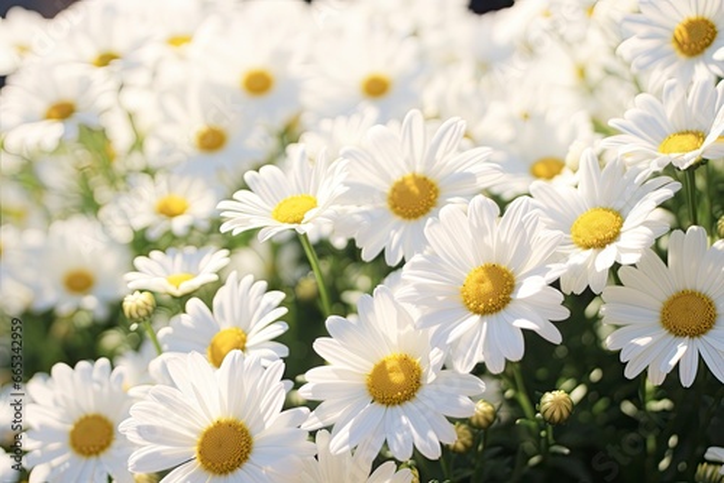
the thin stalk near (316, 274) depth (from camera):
368 mm.
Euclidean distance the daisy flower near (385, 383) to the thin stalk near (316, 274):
47 mm.
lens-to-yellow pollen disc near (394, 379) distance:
333 mm.
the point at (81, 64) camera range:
479 mm.
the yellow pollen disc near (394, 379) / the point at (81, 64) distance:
203 mm.
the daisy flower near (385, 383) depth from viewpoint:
334 mm.
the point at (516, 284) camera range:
335 mm.
